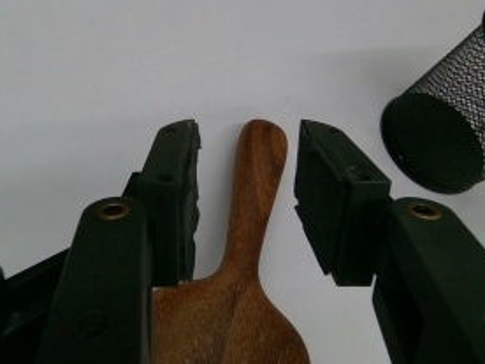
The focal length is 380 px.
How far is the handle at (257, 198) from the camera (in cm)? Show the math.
Actual size ≈ 2.2 cm
Endpoints: (233, 194), (273, 202)
Apparent size = √((273 − 233)² + (202 − 194)²) = 41 px
Depth = focal length × actual size ÷ apparent size = 380 × 2.2 ÷ 41 = 20.4 cm
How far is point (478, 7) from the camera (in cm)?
38.7
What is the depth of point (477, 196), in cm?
27.3
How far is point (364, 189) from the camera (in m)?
0.076
